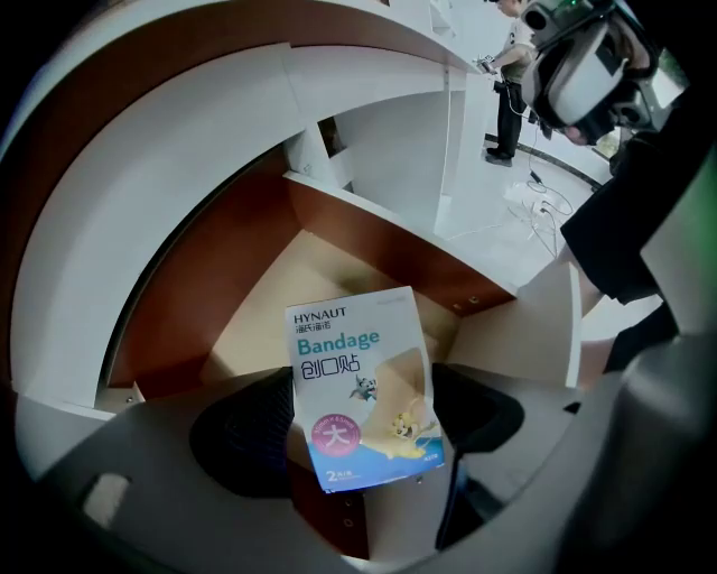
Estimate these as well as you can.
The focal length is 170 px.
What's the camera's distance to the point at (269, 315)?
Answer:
Close to 7.9 inches.
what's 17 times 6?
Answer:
it's 102
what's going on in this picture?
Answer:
a gripper is holding a hynaut bandage packet with cartoon characters on it above an open compartment with reddish-brown sides, while a person stands in the background near some cables on the floor.
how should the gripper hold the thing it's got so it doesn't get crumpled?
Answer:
squeeze it gently by its side edges, with just enough force to keep it from slipping.
